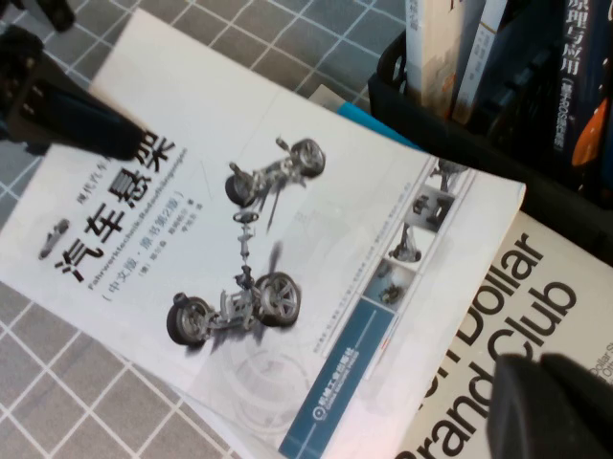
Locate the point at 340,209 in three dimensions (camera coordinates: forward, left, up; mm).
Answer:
(332, -21, 19)

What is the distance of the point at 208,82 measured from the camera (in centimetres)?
35.9

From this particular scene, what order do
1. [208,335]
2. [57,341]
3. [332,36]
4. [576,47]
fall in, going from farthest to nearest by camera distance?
[332,36]
[57,341]
[208,335]
[576,47]

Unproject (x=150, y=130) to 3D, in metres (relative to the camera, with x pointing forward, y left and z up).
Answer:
(0.356, 0.093, 0.069)

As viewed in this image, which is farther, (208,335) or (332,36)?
(332,36)

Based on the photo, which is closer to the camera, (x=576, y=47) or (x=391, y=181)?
(x=576, y=47)

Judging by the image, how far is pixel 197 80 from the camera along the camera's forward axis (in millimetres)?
360

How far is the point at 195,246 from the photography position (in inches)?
13.24

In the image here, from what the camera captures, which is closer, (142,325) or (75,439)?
(142,325)

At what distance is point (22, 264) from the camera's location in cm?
35.1

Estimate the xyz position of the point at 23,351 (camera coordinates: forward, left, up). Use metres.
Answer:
(0.433, 0.207, -0.080)

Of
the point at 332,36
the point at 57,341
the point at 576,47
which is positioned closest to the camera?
the point at 576,47

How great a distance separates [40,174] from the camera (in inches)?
14.27

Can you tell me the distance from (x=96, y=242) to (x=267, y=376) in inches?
5.14

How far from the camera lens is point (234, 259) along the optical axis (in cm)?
33.1

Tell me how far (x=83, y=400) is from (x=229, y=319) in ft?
0.518

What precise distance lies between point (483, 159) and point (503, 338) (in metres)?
0.105

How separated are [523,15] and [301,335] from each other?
0.234 meters

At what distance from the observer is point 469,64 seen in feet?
1.253

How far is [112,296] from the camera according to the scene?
1.104ft

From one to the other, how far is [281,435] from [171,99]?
0.685 ft

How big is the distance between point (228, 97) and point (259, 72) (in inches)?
6.34

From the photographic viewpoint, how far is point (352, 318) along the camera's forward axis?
0.312 m
